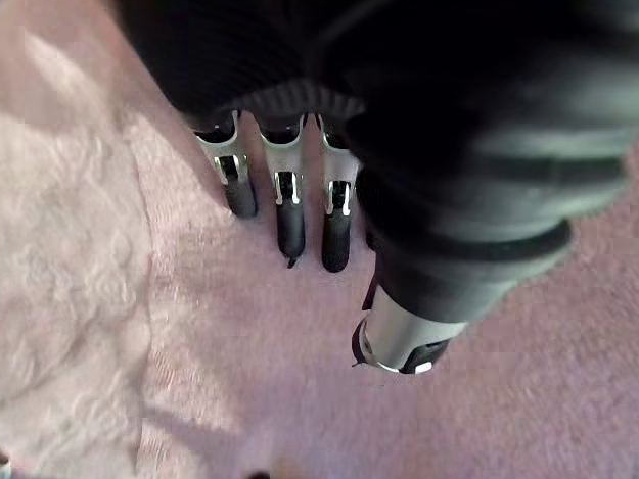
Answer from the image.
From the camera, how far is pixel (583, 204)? 4.0 centimeters
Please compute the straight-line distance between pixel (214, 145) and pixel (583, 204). 11.2 centimeters
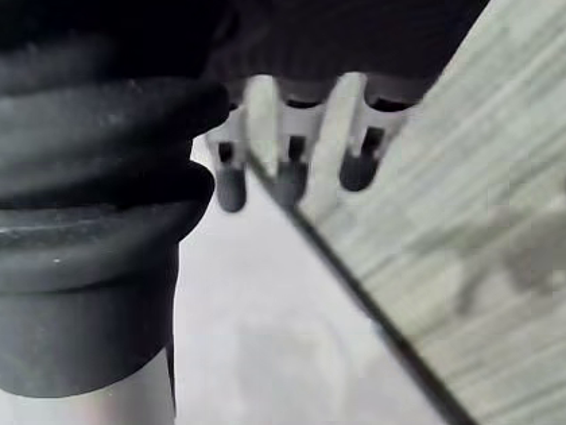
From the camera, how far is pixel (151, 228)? 5.4 centimeters
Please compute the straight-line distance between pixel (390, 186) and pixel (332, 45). 54.4 centimeters
